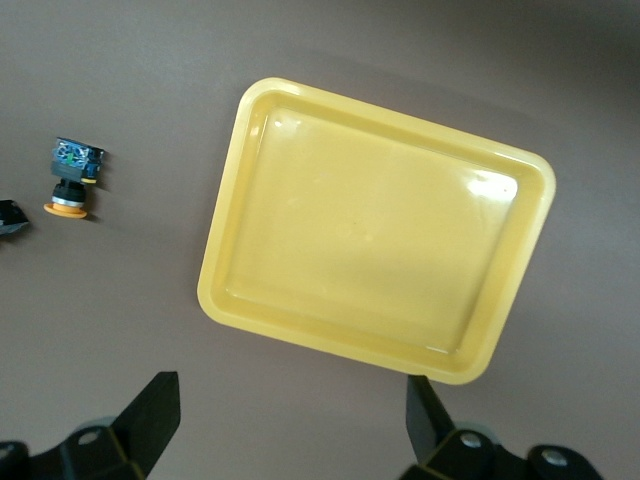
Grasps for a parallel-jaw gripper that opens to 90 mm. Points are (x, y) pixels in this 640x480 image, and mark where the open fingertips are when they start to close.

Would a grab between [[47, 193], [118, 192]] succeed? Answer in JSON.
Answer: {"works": true}

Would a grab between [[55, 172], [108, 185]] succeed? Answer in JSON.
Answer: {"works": true}

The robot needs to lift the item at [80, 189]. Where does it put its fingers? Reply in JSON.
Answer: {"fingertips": [[43, 171], [110, 206]]}

